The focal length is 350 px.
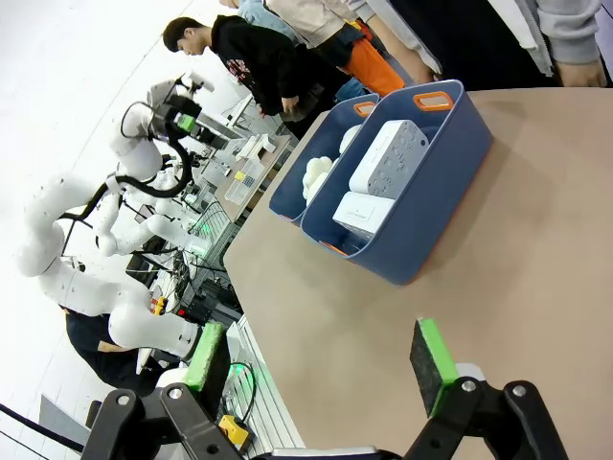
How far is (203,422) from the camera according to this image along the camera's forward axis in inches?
3.46

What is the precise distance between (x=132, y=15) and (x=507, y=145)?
5.149 meters

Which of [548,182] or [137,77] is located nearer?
[548,182]

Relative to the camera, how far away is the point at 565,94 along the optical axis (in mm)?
341

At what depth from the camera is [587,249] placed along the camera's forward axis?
0.249 meters

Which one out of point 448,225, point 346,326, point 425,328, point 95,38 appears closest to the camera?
point 425,328

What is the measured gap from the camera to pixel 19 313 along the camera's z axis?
3029 mm

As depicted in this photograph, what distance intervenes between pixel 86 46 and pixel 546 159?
17.426 ft

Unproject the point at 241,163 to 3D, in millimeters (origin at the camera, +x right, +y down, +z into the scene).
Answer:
(-428, -481, 2215)

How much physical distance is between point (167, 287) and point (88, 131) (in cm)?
317.5

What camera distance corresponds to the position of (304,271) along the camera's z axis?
653 millimetres

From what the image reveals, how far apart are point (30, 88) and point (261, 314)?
5226mm

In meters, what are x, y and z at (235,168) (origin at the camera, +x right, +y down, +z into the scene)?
(-0.513, -0.489, 2.405)

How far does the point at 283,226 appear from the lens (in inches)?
33.37

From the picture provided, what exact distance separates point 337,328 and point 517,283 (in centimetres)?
26.4

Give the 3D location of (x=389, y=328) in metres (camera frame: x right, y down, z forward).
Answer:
(0.101, 0.113, 0.411)

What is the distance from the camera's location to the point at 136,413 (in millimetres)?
92

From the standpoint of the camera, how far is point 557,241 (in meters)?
0.281

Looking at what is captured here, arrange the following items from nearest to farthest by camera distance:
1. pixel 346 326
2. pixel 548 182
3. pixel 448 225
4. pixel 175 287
pixel 548 182
pixel 448 225
pixel 346 326
pixel 175 287

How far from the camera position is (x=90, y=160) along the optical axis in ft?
13.510

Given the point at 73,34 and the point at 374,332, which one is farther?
the point at 73,34

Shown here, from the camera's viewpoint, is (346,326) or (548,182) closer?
(548,182)

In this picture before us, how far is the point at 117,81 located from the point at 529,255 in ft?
16.784
